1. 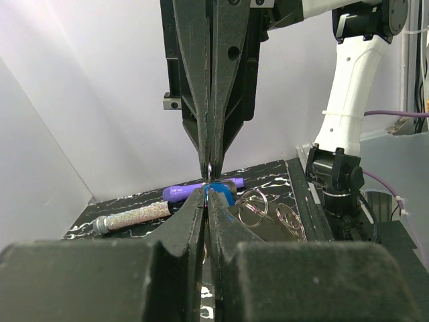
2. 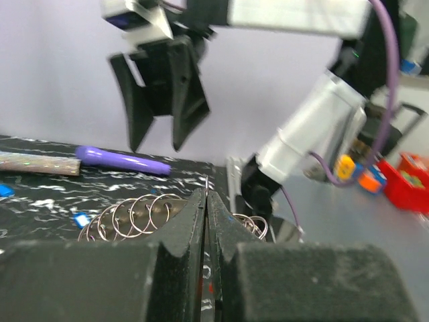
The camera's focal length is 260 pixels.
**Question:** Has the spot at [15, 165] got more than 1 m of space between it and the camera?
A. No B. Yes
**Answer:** A. No

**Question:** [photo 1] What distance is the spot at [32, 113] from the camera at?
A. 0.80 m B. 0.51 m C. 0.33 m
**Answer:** A. 0.80 m

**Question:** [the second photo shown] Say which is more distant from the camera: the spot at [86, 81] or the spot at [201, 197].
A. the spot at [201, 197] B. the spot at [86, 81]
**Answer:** B. the spot at [86, 81]

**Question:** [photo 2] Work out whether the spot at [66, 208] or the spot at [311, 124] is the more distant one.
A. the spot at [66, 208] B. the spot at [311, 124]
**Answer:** A. the spot at [66, 208]

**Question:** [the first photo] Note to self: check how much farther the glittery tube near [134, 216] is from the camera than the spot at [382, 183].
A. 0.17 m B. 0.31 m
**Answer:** A. 0.17 m

